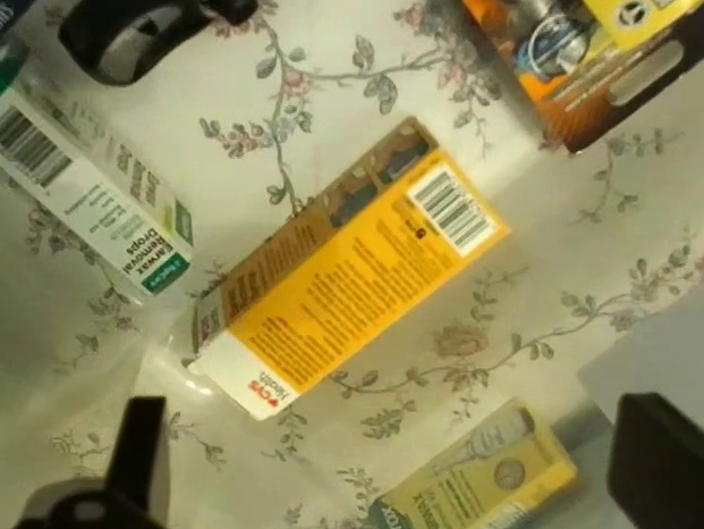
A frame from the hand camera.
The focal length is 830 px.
> how wide the box at (398, 224) is? Answer in cm.
6.3
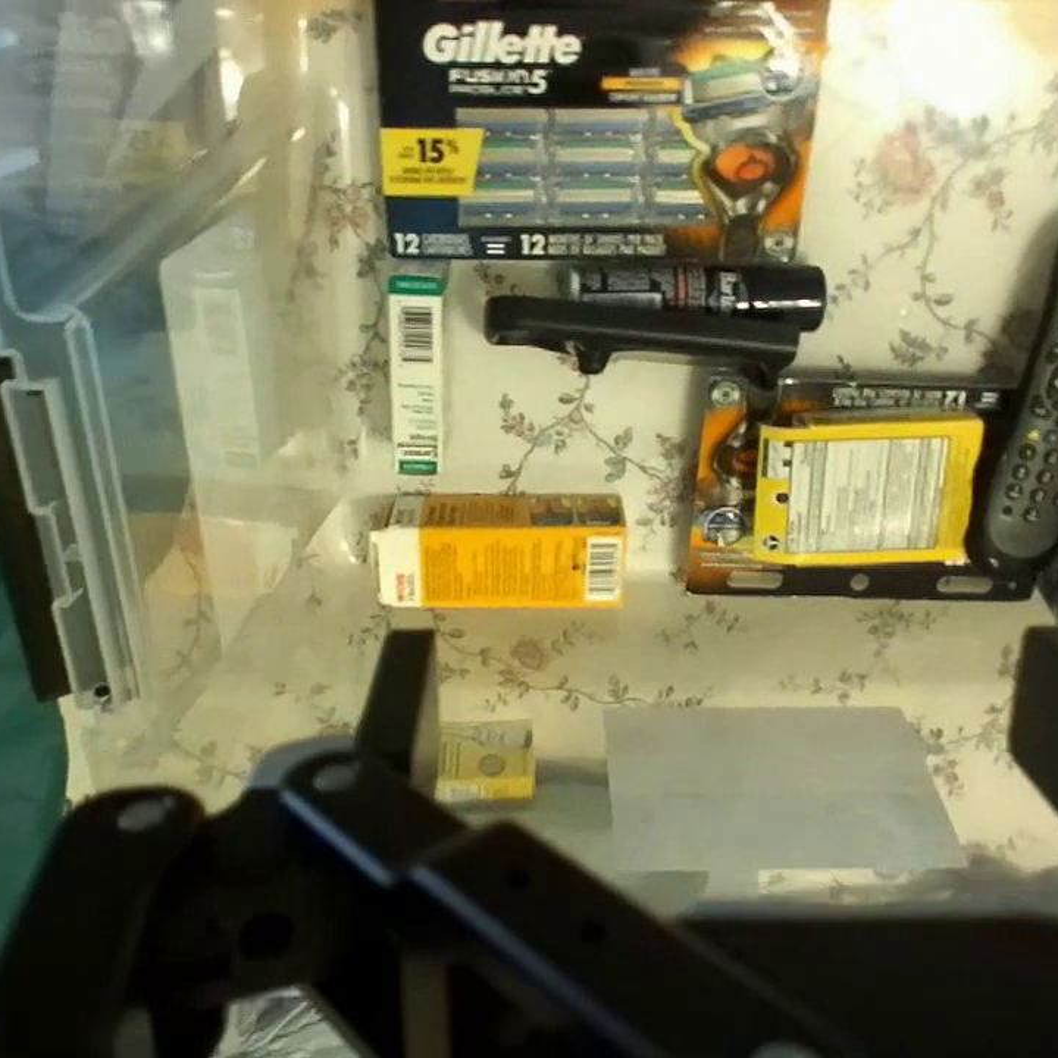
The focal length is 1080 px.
> how wide the yellow package at (866, 475) is? Answer in cm.
11.6
